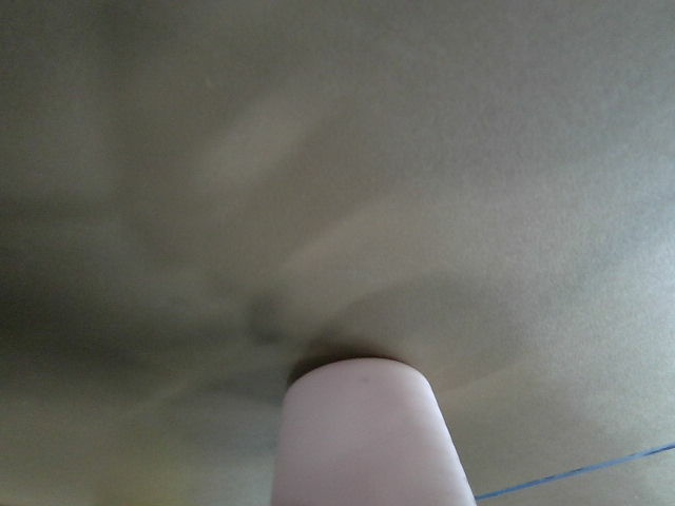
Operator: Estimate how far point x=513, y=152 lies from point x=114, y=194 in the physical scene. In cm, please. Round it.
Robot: 9 cm
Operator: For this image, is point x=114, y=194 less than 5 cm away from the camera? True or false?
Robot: false
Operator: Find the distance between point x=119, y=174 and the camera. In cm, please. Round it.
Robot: 11 cm
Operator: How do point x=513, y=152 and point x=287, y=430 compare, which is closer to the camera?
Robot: point x=513, y=152
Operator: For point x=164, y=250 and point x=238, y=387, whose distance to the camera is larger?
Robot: point x=238, y=387
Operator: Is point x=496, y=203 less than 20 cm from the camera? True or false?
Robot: true
